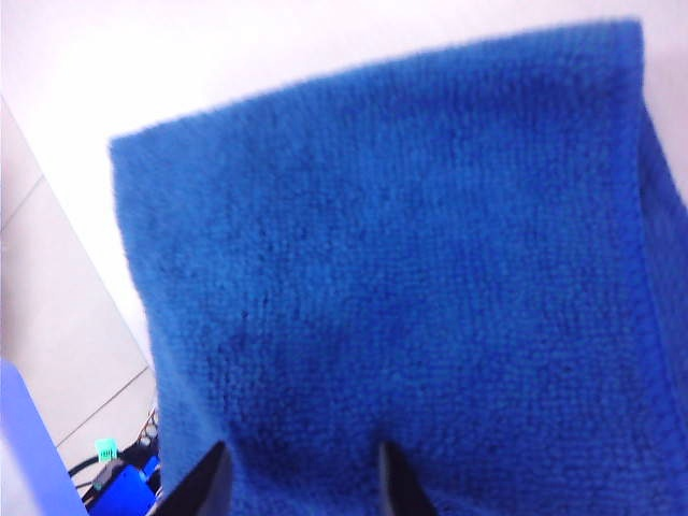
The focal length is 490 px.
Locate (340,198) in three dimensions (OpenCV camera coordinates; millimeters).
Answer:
(-2, -14, 115)

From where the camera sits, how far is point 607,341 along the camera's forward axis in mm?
99

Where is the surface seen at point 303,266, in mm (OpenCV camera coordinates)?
(-11, 2, 112)

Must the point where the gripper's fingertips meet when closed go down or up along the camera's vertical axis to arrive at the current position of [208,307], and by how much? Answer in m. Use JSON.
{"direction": "up", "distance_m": 0.025}

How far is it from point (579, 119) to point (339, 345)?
0.070m

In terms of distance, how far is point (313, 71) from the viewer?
0.512 ft

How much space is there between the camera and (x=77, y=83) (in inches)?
7.89

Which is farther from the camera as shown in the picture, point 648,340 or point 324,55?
point 324,55

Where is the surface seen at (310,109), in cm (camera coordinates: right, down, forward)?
(-1.0, -3.7, 12.2)

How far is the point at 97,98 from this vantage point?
19.6 cm

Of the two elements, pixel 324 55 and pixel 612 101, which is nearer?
pixel 612 101

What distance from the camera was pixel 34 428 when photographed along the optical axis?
0.243m

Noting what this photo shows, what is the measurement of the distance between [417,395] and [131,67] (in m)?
0.165

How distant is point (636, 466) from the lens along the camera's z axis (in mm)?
94

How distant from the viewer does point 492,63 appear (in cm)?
10.7

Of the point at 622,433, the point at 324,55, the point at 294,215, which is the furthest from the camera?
the point at 324,55

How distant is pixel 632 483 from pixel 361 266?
0.068 meters

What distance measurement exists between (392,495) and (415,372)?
2.8 centimetres

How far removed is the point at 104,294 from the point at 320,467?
0.141 m

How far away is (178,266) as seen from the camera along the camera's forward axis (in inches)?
4.78

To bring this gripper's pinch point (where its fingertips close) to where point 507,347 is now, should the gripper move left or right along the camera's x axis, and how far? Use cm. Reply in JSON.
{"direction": "right", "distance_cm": 4.2}

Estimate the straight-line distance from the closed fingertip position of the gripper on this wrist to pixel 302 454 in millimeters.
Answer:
11

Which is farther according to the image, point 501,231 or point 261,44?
point 261,44

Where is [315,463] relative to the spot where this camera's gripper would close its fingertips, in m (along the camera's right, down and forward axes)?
(0.002, 0.007, 0.009)

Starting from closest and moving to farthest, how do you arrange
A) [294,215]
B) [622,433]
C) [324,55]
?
[622,433]
[294,215]
[324,55]

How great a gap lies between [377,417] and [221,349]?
0.038 metres

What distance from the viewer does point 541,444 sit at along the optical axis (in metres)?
0.098
